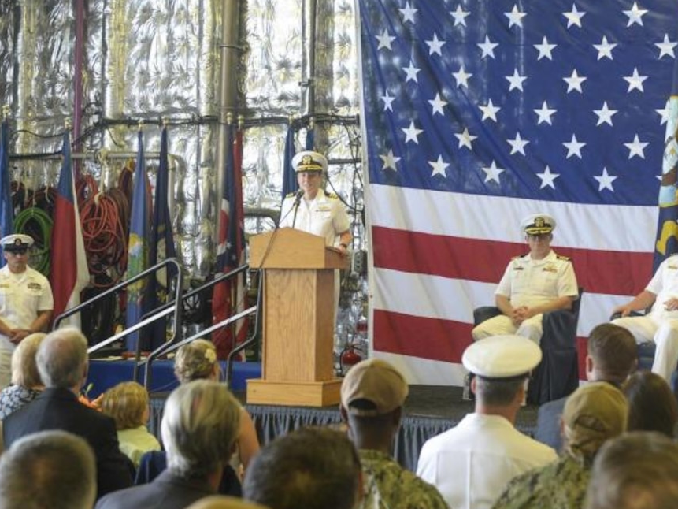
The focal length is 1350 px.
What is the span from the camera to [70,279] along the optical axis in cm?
1027

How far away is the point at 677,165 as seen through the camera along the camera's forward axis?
24.6ft

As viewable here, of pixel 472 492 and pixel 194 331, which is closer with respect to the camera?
pixel 472 492

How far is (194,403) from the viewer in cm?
279

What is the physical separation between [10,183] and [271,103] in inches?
85.5

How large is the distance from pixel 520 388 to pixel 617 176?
16.0ft

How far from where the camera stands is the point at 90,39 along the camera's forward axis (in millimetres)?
11751

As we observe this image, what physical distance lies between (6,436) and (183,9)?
7797 millimetres

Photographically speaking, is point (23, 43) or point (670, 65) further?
point (23, 43)

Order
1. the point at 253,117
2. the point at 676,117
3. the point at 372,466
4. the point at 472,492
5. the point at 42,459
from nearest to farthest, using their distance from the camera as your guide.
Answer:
the point at 42,459 → the point at 372,466 → the point at 472,492 → the point at 676,117 → the point at 253,117

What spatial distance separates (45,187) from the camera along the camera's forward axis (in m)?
11.6

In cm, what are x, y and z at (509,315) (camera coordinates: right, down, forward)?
(96, 34, 758)

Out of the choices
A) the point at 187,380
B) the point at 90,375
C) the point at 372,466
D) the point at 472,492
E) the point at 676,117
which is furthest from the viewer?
the point at 90,375

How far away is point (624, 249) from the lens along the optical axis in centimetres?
831

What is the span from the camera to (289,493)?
6.51 ft

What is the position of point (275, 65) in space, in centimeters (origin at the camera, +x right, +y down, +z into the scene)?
(-51, -152, 1088)

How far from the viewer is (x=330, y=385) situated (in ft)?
22.0

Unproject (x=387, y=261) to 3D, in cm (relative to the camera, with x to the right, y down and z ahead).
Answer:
(32, 5, 889)

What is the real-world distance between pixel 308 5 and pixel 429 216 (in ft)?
8.81

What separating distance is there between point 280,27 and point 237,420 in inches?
327

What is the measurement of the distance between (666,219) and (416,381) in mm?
2151

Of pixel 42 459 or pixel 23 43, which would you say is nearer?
pixel 42 459

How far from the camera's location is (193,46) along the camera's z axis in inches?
444
